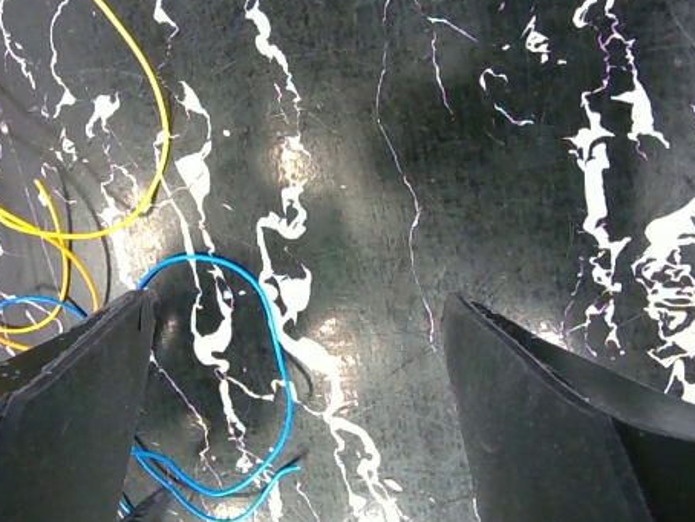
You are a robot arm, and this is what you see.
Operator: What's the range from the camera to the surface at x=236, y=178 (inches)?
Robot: Depth: 9.1 inches.
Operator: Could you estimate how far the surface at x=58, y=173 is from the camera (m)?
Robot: It's roughly 0.253 metres from the lens.
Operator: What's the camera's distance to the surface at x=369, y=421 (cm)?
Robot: I'd say 25.0 centimetres.
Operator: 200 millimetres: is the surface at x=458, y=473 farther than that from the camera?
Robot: yes
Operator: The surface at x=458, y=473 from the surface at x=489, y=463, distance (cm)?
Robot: Somewhere around 13.7 centimetres.
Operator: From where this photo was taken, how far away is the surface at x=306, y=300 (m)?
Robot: It's roughly 0.240 metres from the lens.
